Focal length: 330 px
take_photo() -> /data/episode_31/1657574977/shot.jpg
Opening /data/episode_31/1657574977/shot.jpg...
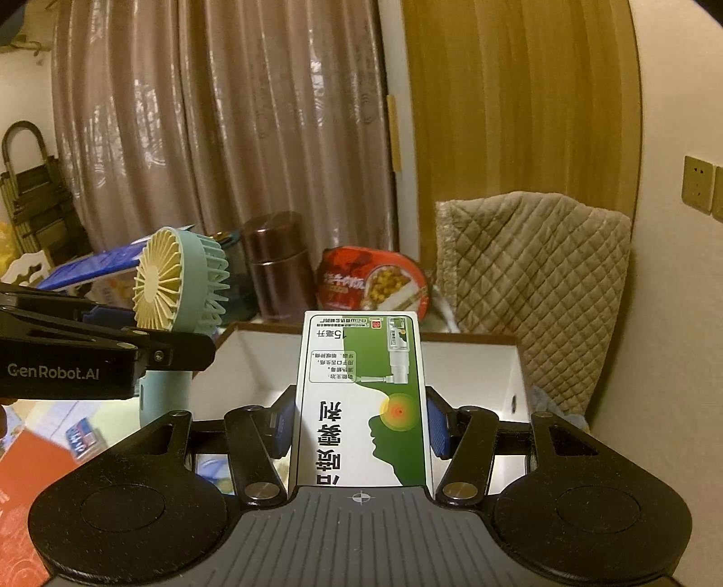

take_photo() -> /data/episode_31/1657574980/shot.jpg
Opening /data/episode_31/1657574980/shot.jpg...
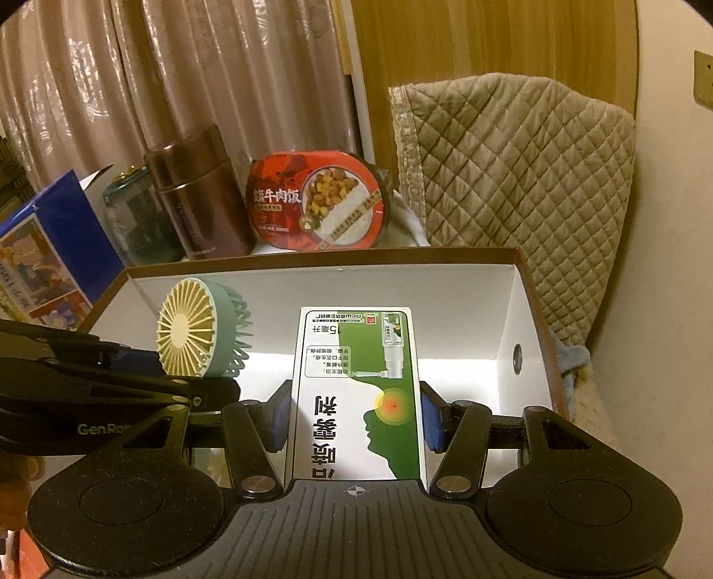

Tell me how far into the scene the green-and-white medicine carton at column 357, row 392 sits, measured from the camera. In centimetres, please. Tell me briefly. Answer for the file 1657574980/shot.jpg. I'd estimate 12.1 centimeters.
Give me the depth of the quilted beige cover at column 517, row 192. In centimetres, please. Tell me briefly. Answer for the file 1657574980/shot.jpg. Close to 42.8 centimeters.
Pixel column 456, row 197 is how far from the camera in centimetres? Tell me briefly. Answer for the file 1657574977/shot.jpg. That's 56.5 centimeters.
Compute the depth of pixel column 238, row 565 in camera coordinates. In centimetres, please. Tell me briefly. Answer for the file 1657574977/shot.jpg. It's roughly 3.8 centimeters from the lens.
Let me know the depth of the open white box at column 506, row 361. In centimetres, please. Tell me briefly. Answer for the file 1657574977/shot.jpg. Somewhere near 33.9 centimeters.
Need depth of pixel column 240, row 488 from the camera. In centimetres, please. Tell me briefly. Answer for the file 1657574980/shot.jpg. Estimated at 5.6 centimeters.
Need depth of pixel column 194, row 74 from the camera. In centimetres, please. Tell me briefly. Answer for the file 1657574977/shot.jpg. Estimated at 105.2 centimeters.
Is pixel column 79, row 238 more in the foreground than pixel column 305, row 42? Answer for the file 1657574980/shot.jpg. yes
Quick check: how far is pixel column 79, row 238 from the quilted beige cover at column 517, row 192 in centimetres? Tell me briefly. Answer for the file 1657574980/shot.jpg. My estimate is 57.0 centimeters.
